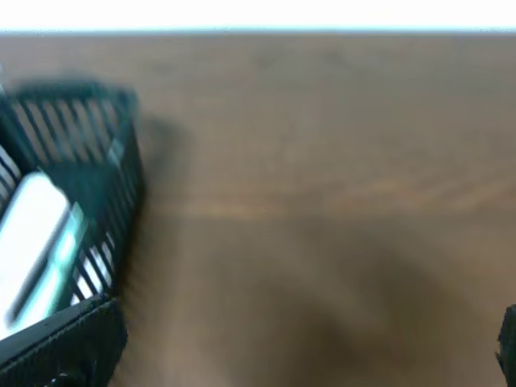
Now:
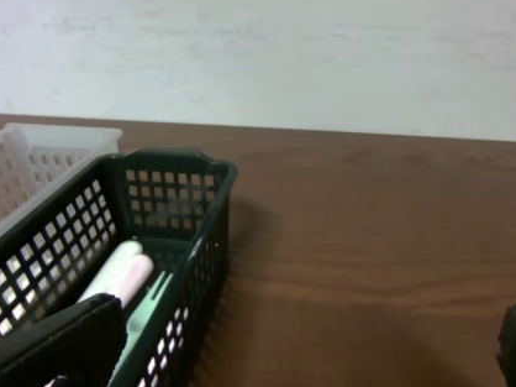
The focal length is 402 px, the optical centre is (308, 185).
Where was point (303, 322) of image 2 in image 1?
[223, 236]
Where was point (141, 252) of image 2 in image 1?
[50, 184]
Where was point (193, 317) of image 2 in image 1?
[116, 247]
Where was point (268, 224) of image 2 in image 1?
[182, 140]
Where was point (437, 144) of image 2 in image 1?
[352, 36]
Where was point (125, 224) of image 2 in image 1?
[24, 155]
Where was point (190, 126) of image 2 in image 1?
[83, 30]
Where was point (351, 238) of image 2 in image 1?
[265, 147]
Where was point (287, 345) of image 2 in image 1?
[209, 259]
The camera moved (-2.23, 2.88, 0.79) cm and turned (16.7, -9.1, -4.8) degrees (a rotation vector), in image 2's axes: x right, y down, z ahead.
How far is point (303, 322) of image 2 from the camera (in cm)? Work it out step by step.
Match in image 1: (223, 236)
Lens distortion: small
Corrected for the turn = (223, 236) rotated by (-16.7, 9.1, 4.8) degrees = (275, 355)
Shift in y = 355 - 322 = 33 px
Pixels from centre = 355 - 185 = 170 px
Depth = (focal length * move down - pixels from centre * move ahead) / shift = (402 * 2.88 - 170 * 0.79) / 33 = (1157.76 - 134.3) / 33 = 1023.46 / 33 = 31.0 cm
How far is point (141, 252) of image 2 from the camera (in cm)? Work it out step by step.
Match in image 1: (50, 184)
Lens distortion: small
Corrected for the turn = (50, 184) rotated by (-16.7, 9.1, 4.8) degrees = (122, 281)
Shift in y = 281 - 252 = 29 px
Pixels from centre = 281 - 185 = 96 px
Depth = (focal length * move down - pixels from centre * move ahead) / shift = (402 * 2.88 - 96 * 0.79) / 29 = (1157.76 - 75.84) / 29 = 1081.92 / 29 = 37.3 cm
